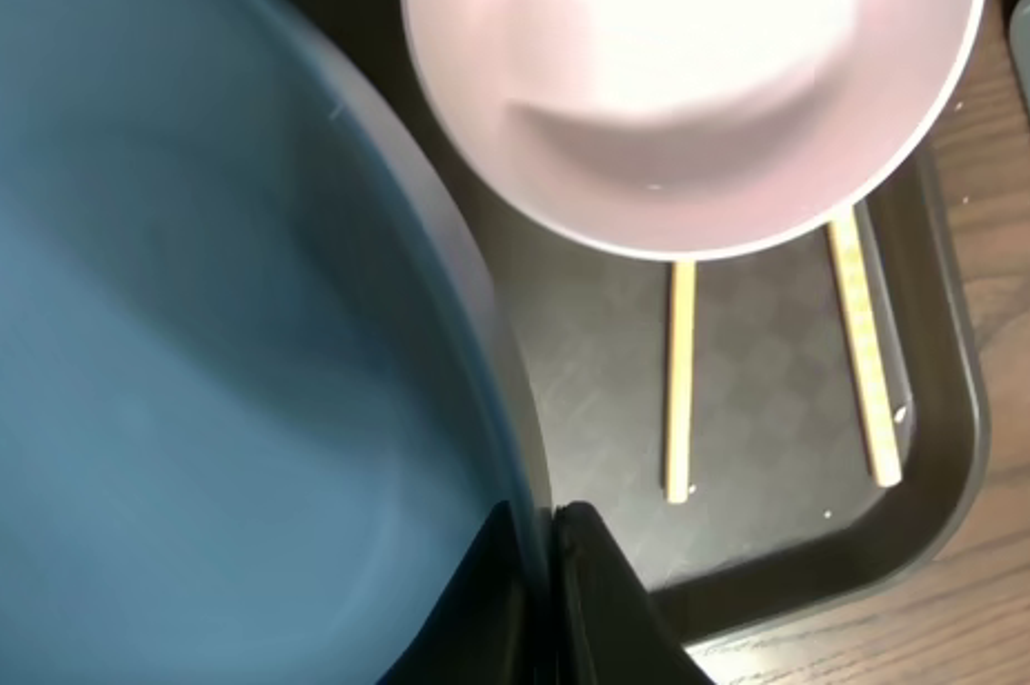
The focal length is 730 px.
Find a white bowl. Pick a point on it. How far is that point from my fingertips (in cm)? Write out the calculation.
Where the fingertips would meet: pixel (528, 541), depth ≈ 9.5 cm
White bowl: pixel (690, 43), depth ≈ 20.0 cm
Ahead = object depth - fingertip depth = 20.0 - 9.5 = 10.5 cm
Right of the fingertips ≈ 4.4 cm
Down from the fingertips ≈ -10.1 cm
Distance = √(ahead² + right² + down²) = √(10.5² + 4.4² + (-10.1)²) = 15.2 cm
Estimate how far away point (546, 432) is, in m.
0.21
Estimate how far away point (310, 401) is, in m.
0.12
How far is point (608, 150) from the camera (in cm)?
20.3
